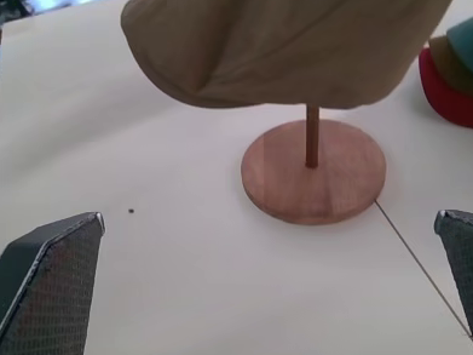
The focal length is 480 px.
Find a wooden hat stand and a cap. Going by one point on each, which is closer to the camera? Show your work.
Wooden hat stand: pixel (311, 170), depth ≈ 46.5 cm
Cap: pixel (311, 6), depth ≈ 28.2 cm
Comparison: 28.2 < 46.5
Closer: cap
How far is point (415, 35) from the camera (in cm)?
29.0
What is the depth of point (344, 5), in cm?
27.8
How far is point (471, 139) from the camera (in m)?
0.472
